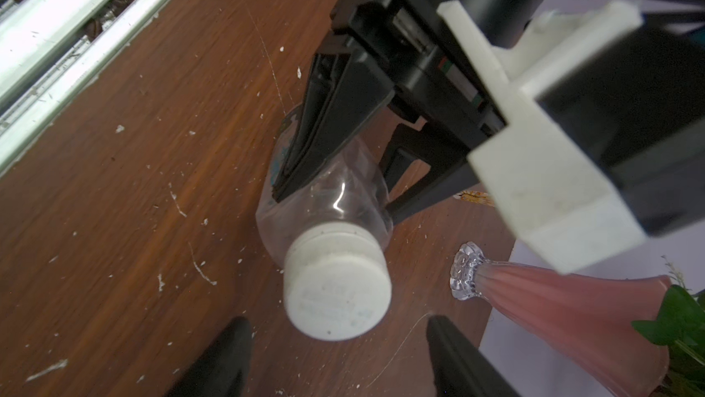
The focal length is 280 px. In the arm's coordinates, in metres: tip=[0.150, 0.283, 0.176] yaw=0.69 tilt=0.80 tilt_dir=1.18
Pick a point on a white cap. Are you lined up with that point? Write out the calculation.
White cap: pixel (338, 285)
Spot straight below the gripper: (312, 318)
Offset right in the image ≈ 0.006 m
Offset up in the image ≈ 0.012 m
Image right, in the arm's axes = (cos(yaw), sin(yaw)) = (cos(0.69), sin(0.69)) = (0.771, 0.637)
Image up, in the arm's axes = (-sin(yaw), cos(yaw)) = (-0.637, 0.771)
Move = offset right × image right + offset up × image up = 0.006 × (0.771, 0.637) + 0.012 × (-0.637, 0.771) = (-0.003, 0.013) m
Goal = tip + move = (0.150, 0.283) + (-0.003, 0.013) = (0.147, 0.296) m
Distance to move = √((-0.003)² + 0.013²) = 0.013 m
Lined up (within 0.02 m)? 0.013 < 0.02, so yes
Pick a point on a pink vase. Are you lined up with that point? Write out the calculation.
Pink vase: pixel (576, 311)
Spot straight below the gripper: (312, 318)
Offset right in the image ≈ 0.364 m
Offset up in the image ≈ -0.127 m, ignoring height (the point only appears above the landing spot because of the viewpoint)
Image right, in the arm's axes = (cos(yaw), sin(yaw)) = (cos(0.69), sin(0.69)) = (0.771, 0.637)
Image up, in the arm's axes = (-sin(yaw), cos(yaw)) = (-0.637, 0.771)
Move = offset right × image right + offset up × image up = 0.364 × (0.771, 0.637) + (-0.127) × (-0.637, 0.771) = (0.362, 0.134) m
Goal = tip + move = (0.150, 0.283) + (0.362, 0.134) = (0.512, 0.417) m
Distance to move = √(0.362² + 0.134²) = 0.386 m
Lined up (within 0.02 m)? 0.386 ≥ 0.02, so no
